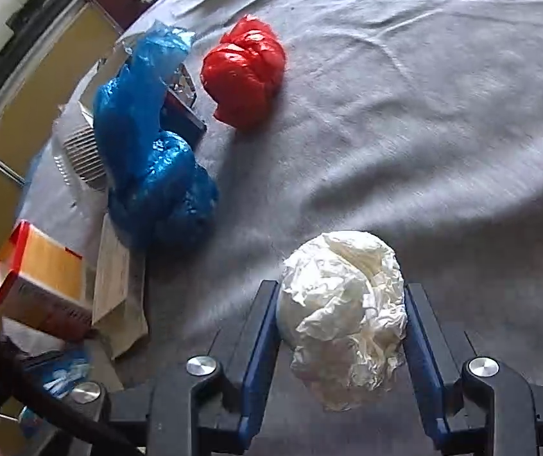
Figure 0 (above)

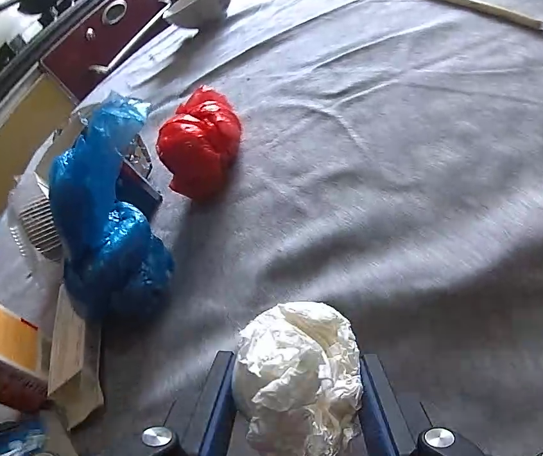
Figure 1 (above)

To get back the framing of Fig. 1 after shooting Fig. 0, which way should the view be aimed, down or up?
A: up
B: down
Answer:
A
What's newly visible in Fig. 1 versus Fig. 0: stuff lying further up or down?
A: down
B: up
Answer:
B
